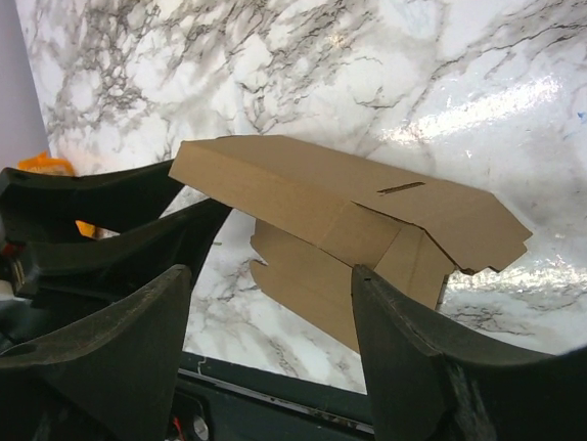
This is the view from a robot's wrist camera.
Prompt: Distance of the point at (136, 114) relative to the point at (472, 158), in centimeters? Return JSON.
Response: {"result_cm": 36.9}

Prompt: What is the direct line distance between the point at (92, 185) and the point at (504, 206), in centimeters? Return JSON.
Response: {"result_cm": 24.2}

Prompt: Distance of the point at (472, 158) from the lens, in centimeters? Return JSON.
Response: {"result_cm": 20.8}

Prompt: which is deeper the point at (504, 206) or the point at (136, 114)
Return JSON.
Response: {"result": "point at (136, 114)"}

